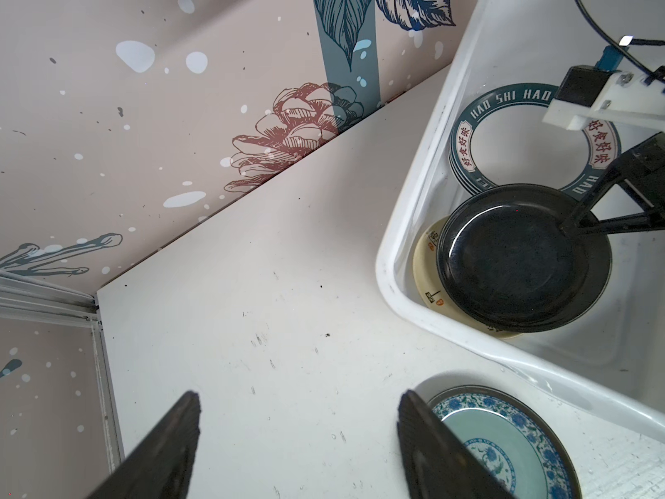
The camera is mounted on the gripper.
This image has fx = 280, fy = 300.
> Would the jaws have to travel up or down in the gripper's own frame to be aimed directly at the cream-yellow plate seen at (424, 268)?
Down.
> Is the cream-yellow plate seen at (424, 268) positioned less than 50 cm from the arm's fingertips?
Yes.
